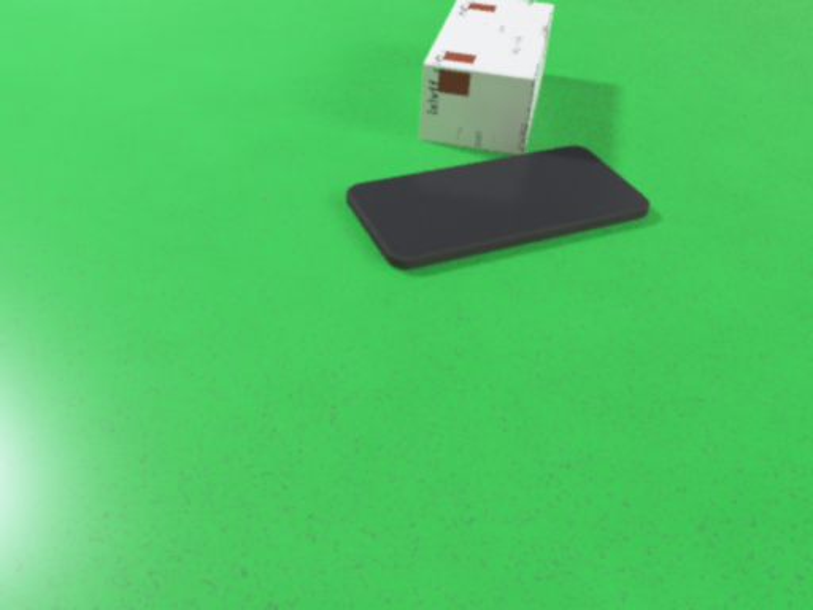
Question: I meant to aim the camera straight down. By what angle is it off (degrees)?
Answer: ~51 degrees

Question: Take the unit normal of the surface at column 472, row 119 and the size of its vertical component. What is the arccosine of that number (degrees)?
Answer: ~90 degrees

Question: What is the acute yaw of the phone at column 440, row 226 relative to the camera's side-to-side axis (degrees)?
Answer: ~24 degrees

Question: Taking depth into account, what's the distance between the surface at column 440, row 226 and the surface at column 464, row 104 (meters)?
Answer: ~0.10 m

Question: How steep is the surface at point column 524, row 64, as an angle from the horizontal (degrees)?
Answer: ~0 degrees

